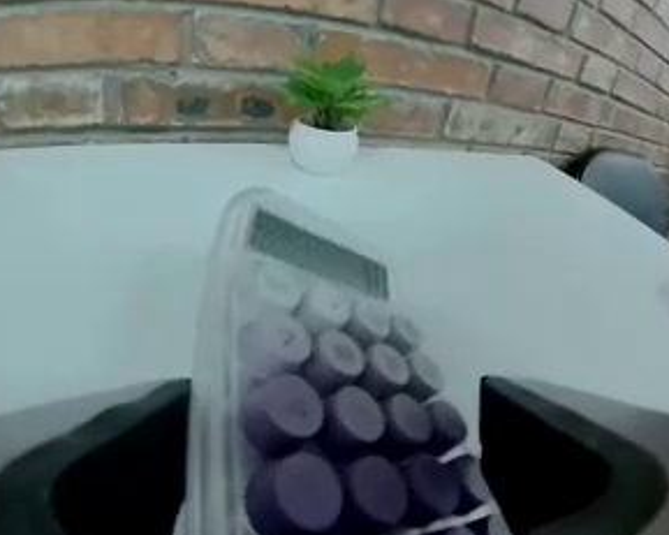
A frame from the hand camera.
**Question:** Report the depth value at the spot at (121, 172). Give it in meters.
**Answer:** 0.251 m

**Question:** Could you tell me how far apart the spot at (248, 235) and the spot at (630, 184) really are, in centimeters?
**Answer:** 77.9 cm

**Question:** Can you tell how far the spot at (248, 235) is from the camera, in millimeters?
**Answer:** 120 mm

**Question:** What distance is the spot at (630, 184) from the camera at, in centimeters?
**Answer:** 56.1 cm

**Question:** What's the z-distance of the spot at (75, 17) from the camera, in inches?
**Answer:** 7.9 in

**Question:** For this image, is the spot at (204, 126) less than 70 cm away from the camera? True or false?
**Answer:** true

